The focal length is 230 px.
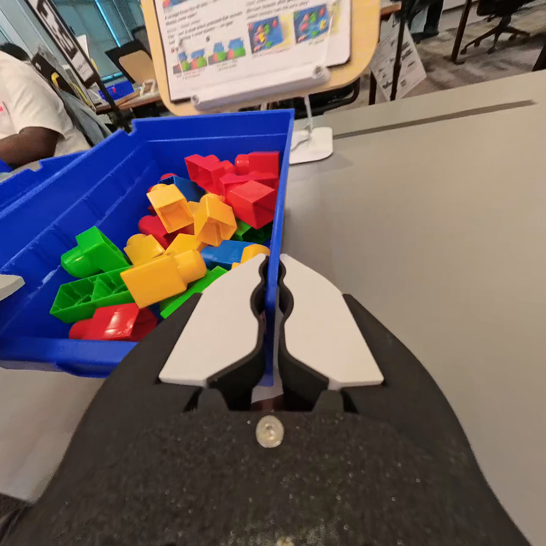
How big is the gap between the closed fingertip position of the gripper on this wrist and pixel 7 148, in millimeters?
1275

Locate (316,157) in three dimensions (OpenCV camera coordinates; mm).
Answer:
(81, -217, 429)

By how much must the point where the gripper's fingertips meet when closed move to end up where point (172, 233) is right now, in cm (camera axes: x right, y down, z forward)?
(-11.3, -3.5, 11.7)

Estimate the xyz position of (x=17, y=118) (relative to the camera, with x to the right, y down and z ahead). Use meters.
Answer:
(-0.978, -0.591, 0.878)

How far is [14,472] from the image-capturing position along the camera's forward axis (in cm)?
17.8

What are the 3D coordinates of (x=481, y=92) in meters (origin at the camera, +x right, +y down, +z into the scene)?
(0.431, -0.373, 0.474)

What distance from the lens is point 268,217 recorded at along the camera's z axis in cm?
23.9

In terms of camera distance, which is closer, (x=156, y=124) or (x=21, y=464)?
(x=21, y=464)

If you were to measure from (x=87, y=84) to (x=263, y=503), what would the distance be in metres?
1.545

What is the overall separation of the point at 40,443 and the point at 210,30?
53.0 cm

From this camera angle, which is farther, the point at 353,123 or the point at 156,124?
the point at 353,123

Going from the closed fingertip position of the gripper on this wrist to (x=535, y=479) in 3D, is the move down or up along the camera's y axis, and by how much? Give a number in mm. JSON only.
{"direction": "down", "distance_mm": 118}

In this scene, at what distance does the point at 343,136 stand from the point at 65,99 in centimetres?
134.3

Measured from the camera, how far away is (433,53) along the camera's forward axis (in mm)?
3609

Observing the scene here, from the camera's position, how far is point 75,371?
0.152 m

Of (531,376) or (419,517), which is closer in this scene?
(419,517)

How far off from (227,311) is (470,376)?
178 mm

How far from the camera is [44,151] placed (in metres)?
0.929

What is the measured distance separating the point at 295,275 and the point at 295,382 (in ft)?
0.156

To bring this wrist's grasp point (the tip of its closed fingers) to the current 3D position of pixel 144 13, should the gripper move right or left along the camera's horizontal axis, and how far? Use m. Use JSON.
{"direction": "left", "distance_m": 0.198}

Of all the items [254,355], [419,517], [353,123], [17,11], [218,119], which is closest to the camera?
[419,517]

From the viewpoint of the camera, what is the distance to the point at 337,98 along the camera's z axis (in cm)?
166.0

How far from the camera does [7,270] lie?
0.552ft

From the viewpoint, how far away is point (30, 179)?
42.7 centimetres

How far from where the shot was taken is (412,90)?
268.1cm

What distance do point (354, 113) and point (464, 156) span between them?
318 mm

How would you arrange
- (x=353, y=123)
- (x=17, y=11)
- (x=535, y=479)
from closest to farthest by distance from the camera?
(x=535, y=479)
(x=353, y=123)
(x=17, y=11)
